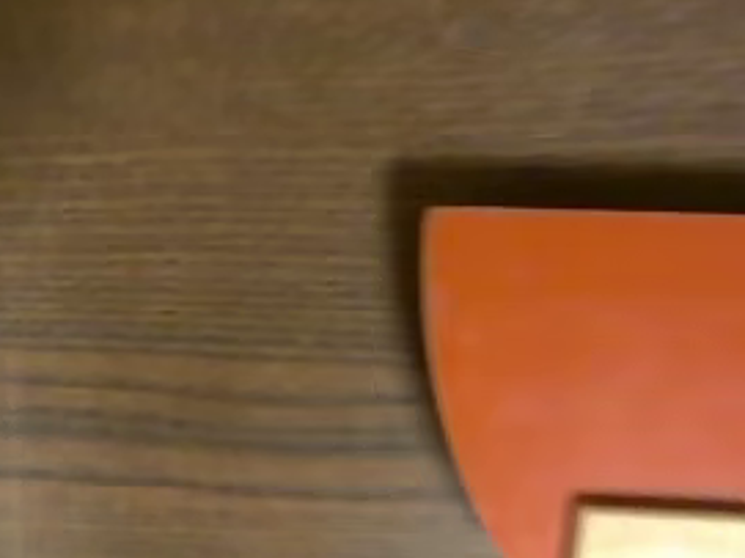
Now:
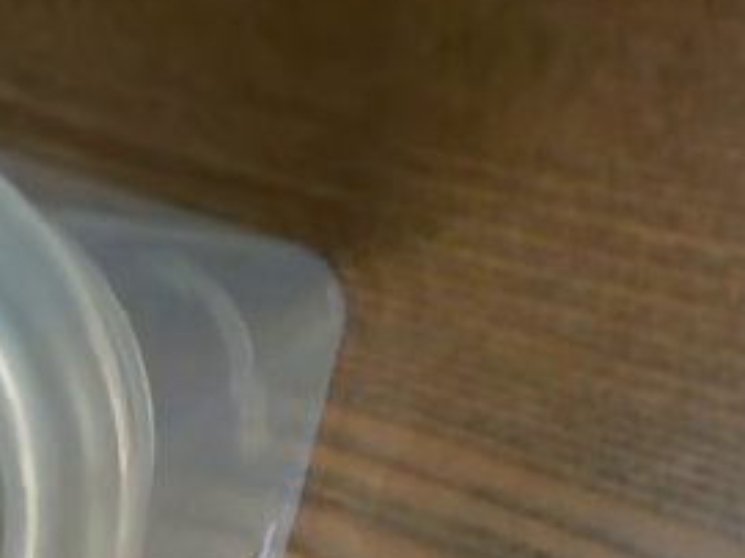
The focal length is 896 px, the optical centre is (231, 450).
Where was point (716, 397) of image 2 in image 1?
[156, 260]
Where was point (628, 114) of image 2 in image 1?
[29, 82]
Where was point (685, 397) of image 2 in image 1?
[137, 266]
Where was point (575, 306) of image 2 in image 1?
[45, 224]
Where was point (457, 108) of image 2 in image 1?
out of view
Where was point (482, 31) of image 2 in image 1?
out of view
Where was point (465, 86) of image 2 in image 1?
out of view
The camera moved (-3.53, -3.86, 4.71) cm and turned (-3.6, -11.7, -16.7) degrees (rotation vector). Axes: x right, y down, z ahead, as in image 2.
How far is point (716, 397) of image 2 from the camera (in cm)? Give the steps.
Same point in image 1: (156, 260)
Lens distortion: small
Corrected for the turn = (156, 260) rotated by (3.6, 11.7, 16.7) degrees = (405, 212)
Parallax in x = 405 - 716 = -311 px
Pixels from centre = 405 - 231 = 174 px
Depth = (focal length * move right - pixels from centre * move ahead) / parallax = (896 * (-3.53) - 174 * 4.71) / (-311) = (-3162.88 - 819.54) / (-311) = -3982.42 / (-311) = 12.8 cm
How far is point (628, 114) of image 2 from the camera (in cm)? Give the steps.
Same point in image 1: (29, 82)
Lens distortion: small
Corrected for the turn = (29, 82) rotated by (3.6, 11.7, 16.7) degrees = (333, 3)
Parallax in x = 333 - 628 = -295 px
Pixels from centre = 333 - 231 = 102 px
Depth = (focal length * move right - pixels from centre * move ahead) / parallax = (896 * (-3.53) - 102 * 4.71) / (-295) = (-3162.88 - 480.42) / (-295) = -3643.3 / (-295) = 12.4 cm
